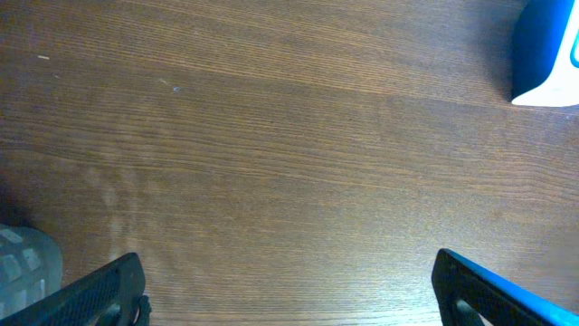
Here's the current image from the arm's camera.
The gripper-frame move from the fingertips to the white barcode scanner is 10 inches to the right, 2 inches up and 10 inches forward.
